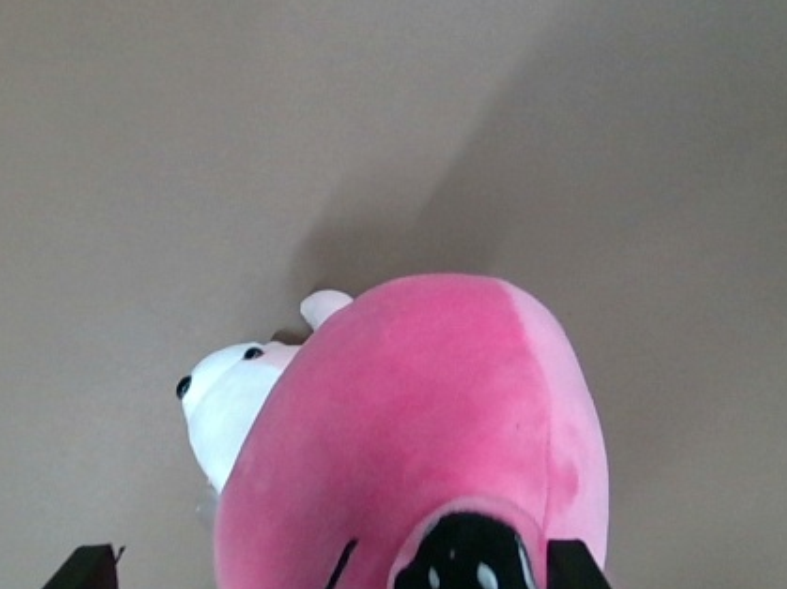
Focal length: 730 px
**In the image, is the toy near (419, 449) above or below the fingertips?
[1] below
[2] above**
2

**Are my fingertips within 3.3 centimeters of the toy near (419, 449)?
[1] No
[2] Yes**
1

